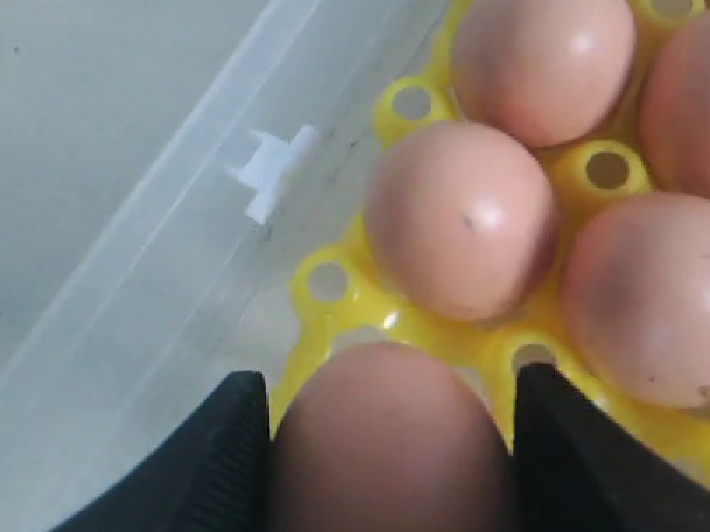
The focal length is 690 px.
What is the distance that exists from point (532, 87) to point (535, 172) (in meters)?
0.02

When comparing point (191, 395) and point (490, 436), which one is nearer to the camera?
point (490, 436)

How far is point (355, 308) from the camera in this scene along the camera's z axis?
0.510 feet

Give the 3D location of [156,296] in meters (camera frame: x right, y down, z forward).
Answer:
(-0.058, 0.009, 0.206)

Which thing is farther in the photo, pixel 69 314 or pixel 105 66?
pixel 105 66

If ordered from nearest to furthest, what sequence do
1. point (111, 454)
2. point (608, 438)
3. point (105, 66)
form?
point (608, 438) → point (111, 454) → point (105, 66)

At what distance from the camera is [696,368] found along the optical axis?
0.12 meters

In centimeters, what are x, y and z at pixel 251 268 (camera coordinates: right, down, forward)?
(-3.1, 0.1, 20.8)

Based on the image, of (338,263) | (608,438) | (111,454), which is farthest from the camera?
(111,454)

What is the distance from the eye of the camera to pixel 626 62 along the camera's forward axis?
0.15m

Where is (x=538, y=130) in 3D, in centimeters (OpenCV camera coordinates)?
(4.2, -3.1, 15.4)

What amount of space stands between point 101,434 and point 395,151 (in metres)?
0.12

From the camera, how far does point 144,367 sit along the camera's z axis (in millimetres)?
201

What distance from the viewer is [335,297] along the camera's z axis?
0.523 feet

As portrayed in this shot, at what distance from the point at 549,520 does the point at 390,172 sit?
7.2 centimetres

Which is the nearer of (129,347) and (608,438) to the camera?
(608,438)

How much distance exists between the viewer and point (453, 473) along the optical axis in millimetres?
94

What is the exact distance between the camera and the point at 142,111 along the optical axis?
0.739ft

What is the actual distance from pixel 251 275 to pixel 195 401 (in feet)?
0.13

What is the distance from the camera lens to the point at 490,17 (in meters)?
0.15

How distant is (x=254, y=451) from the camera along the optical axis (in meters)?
0.11

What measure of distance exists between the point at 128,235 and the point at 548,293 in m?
0.09

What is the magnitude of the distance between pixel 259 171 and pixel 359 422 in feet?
0.31
